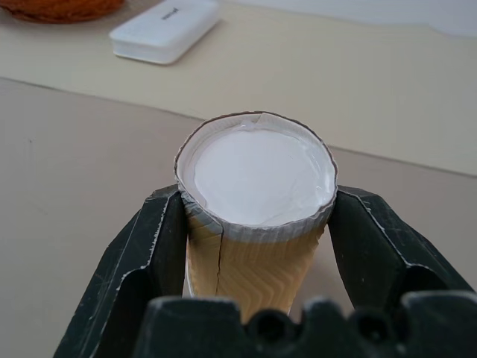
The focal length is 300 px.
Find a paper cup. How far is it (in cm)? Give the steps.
Pixel: (256, 173)
Endpoints: (188, 223), (332, 205)
Apparent span = √((332 - 188)² + (223 - 205)²) = 145 px
Physical span ≈ 4.3 cm
Distance = focal length · physical span / apparent span = 300 · 4.3 / 145 = 8.9 cm
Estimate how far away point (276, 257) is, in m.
0.085
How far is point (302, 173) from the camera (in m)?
0.095
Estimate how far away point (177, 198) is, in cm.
8.7
